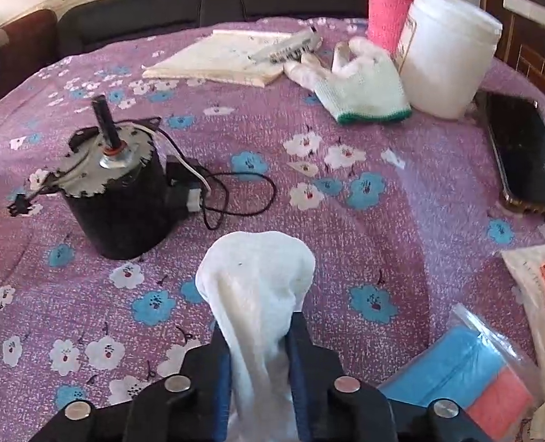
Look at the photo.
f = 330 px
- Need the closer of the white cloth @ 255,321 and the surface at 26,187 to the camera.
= white cloth @ 255,321
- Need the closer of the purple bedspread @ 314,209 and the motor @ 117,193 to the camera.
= motor
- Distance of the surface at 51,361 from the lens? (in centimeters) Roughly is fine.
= 12
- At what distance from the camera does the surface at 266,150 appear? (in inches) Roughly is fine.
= 9
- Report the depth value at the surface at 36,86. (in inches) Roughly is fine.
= 18
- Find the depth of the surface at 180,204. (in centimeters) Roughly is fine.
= 17
